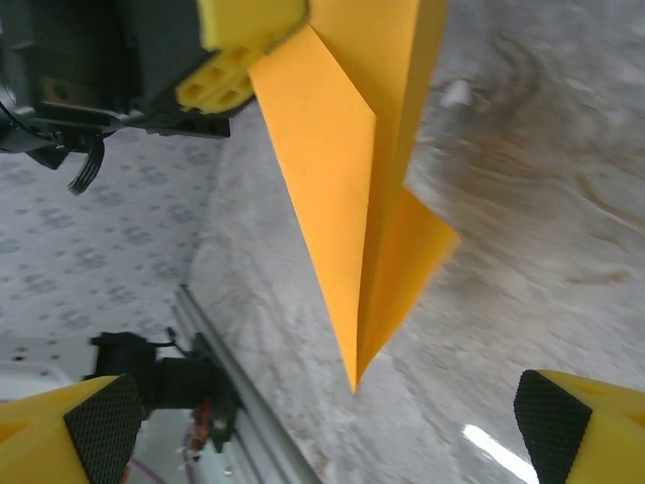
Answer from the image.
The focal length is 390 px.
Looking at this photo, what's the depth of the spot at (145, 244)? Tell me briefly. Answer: The spot at (145, 244) is at a depth of 29.1 inches.
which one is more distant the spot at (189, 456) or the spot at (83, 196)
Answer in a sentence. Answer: Depth comparison of the spot at (189, 456) and the spot at (83, 196): the farther is the spot at (83, 196).
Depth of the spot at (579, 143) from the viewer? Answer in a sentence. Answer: The distance between the lens and the spot at (579, 143) is 7.3 inches.
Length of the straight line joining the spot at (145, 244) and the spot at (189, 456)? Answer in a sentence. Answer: A straight line from the spot at (145, 244) to the spot at (189, 456) would be 15.5 inches long.
